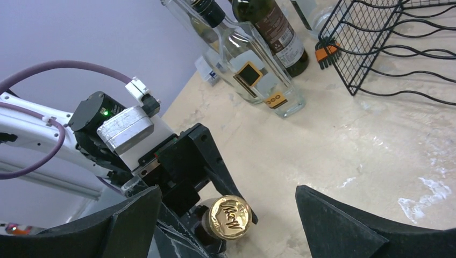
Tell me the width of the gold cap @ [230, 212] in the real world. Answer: Maybe 3.3 cm.
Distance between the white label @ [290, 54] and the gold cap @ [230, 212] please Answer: I'd say 38.8 cm.
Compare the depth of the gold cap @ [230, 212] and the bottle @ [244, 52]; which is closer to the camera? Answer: The gold cap, I think.
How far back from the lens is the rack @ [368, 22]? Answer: I'd say 46.4 cm.
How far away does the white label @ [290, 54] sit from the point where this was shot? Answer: It's about 47.3 cm away.
